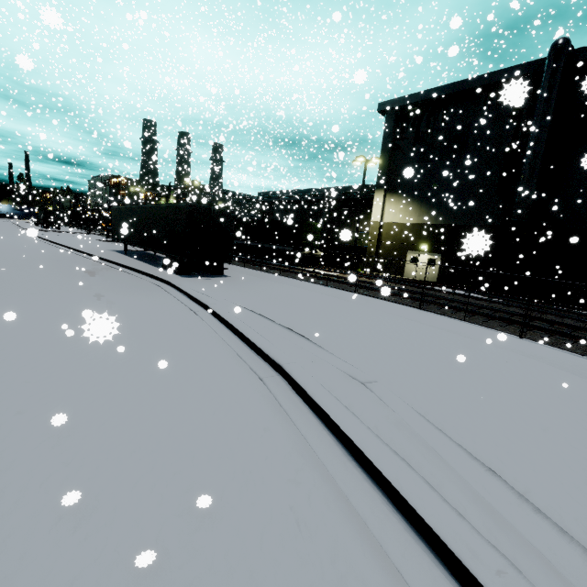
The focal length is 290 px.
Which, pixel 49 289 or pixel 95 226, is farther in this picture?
pixel 95 226

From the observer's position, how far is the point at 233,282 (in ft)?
48.4

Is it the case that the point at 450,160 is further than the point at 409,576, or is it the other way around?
the point at 450,160

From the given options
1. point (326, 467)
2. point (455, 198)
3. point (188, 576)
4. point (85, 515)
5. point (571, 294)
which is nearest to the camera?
point (188, 576)

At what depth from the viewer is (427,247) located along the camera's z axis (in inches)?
1025

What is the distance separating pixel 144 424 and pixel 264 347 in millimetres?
2889

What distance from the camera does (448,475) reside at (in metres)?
3.25

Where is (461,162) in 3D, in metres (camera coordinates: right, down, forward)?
(13.63, -10.58, 23.77)

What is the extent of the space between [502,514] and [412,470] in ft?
2.70

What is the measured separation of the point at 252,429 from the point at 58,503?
2.11m

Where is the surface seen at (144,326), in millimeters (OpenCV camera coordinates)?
(-3981, 894, 7840)

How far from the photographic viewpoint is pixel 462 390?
5328mm

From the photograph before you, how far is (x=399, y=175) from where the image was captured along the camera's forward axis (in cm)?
2742

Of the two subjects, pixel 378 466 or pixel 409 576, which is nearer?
pixel 409 576

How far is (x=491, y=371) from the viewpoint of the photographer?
6.39 metres

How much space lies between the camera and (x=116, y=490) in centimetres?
296

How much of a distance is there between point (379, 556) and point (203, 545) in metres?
1.54

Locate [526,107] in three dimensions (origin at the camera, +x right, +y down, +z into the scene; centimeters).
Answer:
(1618, -1287, 2034)

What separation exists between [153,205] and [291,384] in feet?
53.5

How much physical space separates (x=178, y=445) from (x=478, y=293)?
65.9 ft

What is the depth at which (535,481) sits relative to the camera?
326cm

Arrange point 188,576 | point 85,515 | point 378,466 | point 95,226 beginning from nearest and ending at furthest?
1. point 188,576
2. point 85,515
3. point 378,466
4. point 95,226

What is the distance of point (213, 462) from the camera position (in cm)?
345
